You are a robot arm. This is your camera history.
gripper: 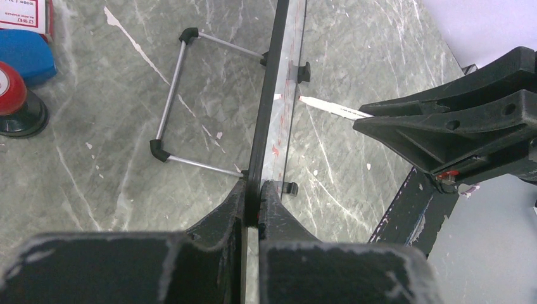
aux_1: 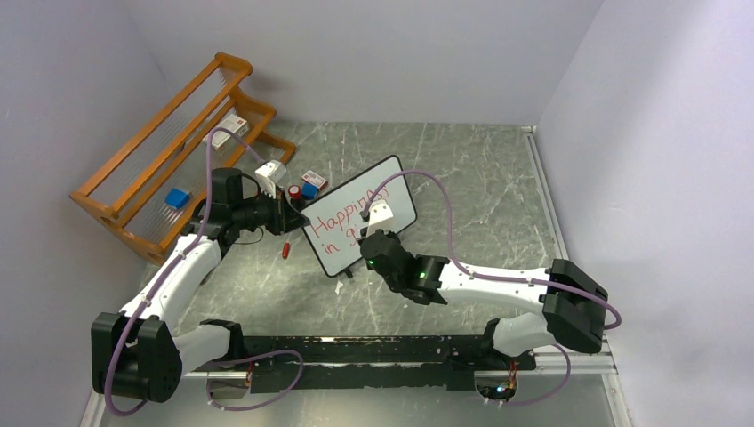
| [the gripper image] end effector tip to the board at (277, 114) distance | 4.3 centimeters |
